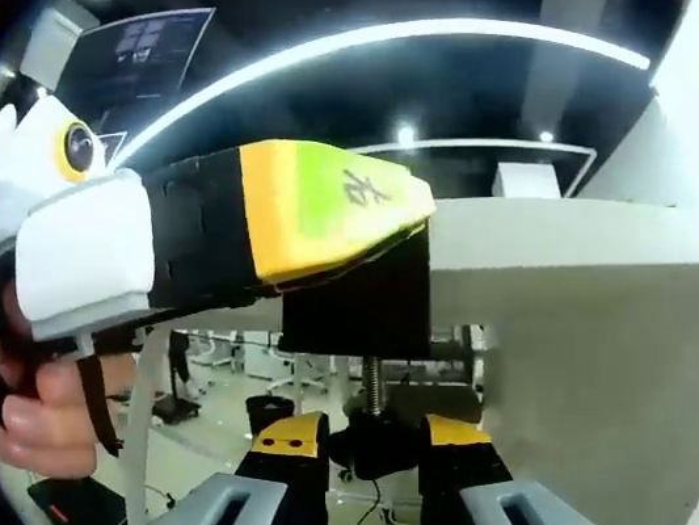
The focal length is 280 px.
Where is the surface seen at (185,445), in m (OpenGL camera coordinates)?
(-0.945, -0.968, -1.083)

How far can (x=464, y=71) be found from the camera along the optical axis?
82.54 inches

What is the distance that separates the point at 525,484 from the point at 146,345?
0.69m

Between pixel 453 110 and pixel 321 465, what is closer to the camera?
pixel 321 465

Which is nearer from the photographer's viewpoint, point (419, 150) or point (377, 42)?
point (377, 42)

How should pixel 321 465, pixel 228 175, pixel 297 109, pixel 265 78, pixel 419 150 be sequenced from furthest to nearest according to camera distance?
pixel 419 150
pixel 297 109
pixel 265 78
pixel 321 465
pixel 228 175

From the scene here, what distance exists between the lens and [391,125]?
3.02m

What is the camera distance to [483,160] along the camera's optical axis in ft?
10.69

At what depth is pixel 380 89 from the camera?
250.5 cm

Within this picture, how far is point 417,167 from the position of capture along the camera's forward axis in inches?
143.13

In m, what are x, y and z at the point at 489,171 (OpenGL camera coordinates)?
(1.951, 1.338, -3.438)

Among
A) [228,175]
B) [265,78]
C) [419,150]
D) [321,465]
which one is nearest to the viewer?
[228,175]

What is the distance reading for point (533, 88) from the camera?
2.02 metres

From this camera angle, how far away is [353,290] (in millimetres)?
84

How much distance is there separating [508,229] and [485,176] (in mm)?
4188

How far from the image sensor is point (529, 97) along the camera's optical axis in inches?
84.76

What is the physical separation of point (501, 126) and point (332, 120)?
6.674 feet

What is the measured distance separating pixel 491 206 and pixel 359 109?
3.23 m

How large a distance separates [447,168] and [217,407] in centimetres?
389.0

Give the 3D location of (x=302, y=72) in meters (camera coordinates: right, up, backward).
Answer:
(-0.526, 1.909, -2.299)

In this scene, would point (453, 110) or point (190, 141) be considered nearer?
point (453, 110)

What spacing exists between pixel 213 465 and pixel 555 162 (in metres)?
4.60

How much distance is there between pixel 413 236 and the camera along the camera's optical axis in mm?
82
